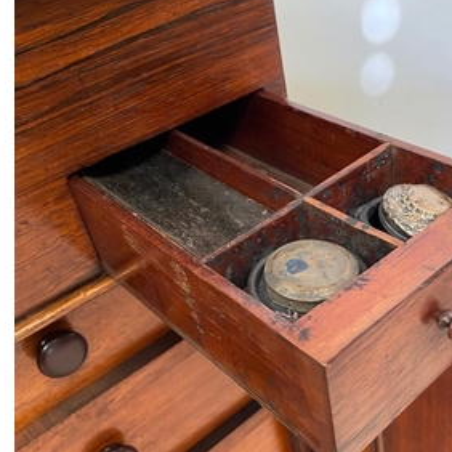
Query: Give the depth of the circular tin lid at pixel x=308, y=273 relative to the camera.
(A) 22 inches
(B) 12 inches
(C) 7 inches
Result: A
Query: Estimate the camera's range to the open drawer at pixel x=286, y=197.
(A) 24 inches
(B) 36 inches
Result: A
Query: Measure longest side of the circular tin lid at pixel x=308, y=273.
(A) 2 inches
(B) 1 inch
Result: A
